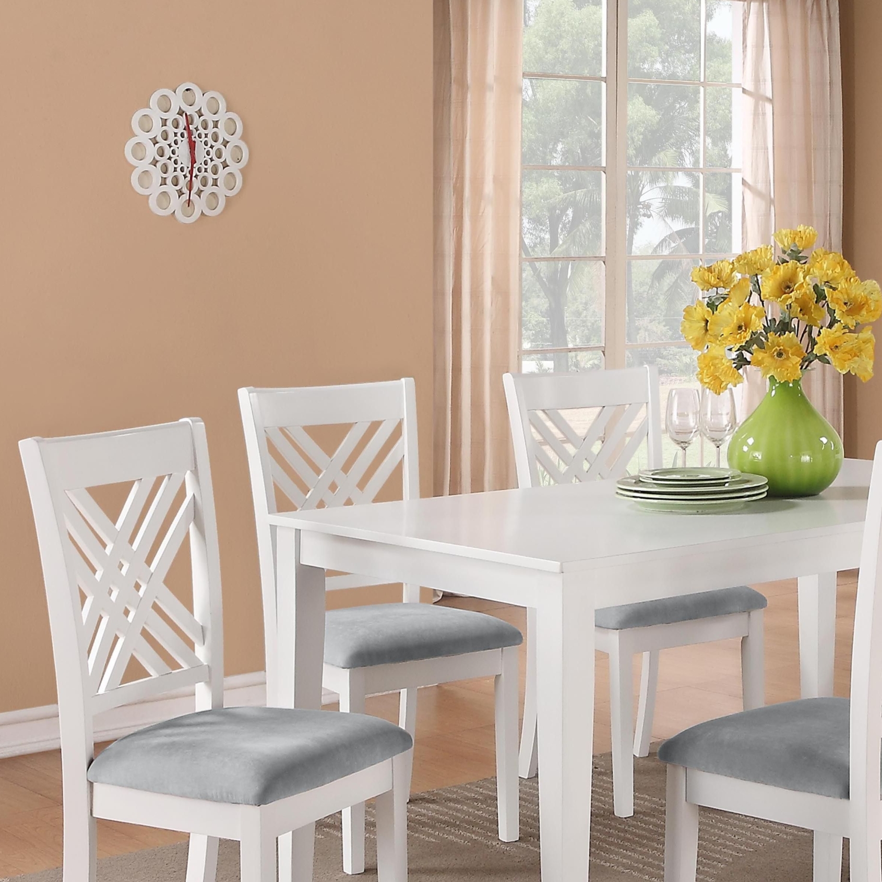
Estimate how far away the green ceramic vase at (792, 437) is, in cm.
321.5
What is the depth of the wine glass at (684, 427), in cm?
322.7
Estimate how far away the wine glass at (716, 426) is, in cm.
323.0
